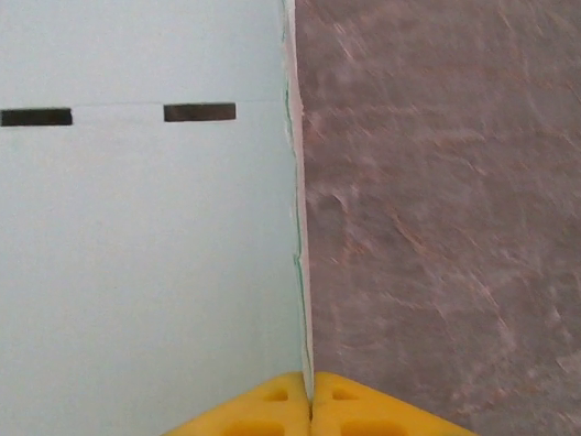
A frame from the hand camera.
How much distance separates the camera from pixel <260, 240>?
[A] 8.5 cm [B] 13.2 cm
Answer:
[B] 13.2 cm
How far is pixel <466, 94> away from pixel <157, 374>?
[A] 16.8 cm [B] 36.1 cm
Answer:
[A] 16.8 cm
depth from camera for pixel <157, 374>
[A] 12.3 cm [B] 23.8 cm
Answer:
[A] 12.3 cm
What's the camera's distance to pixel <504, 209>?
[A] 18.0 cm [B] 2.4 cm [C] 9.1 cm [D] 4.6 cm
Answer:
[A] 18.0 cm
